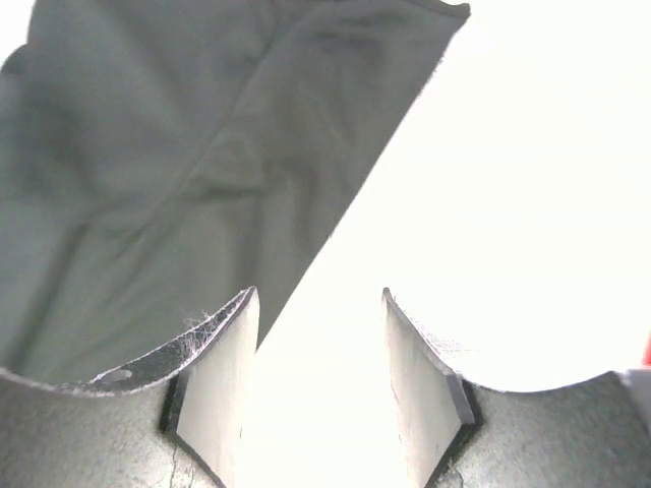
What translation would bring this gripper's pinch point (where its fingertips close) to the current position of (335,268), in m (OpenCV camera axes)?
(0.009, -0.006, 0.097)

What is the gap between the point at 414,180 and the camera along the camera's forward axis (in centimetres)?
24.1

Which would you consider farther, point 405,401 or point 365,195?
point 365,195

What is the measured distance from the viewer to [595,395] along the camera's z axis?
0.037m

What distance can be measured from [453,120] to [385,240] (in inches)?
3.25

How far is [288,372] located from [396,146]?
0.155m

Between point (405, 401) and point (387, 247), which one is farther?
point (387, 247)

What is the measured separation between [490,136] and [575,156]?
0.054 meters

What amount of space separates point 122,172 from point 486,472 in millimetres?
245

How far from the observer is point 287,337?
0.250 metres

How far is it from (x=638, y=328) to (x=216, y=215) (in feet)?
0.900

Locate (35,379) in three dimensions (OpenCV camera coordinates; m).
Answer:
(-0.183, 0.085, 0.249)

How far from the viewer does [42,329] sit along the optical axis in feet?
0.815

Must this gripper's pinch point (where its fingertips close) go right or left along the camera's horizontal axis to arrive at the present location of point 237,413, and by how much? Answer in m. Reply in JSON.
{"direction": "left", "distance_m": 0.023}

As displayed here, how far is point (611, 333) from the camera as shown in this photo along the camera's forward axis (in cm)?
25.0

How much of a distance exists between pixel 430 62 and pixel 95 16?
199 mm

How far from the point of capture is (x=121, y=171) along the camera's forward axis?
0.239 metres

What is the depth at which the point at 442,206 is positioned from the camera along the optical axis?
242 mm

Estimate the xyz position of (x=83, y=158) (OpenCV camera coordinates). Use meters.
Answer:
(-0.145, -0.053, 0.238)

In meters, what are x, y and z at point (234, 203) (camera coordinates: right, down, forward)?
(-0.054, -0.025, 0.241)

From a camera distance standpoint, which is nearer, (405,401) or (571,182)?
(405,401)

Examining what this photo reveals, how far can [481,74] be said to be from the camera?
235mm

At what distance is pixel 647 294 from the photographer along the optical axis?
0.247 metres

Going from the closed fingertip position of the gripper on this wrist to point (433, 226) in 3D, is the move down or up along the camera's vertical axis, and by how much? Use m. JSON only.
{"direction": "up", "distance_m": 0.032}

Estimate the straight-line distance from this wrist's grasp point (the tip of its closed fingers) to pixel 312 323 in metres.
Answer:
0.104
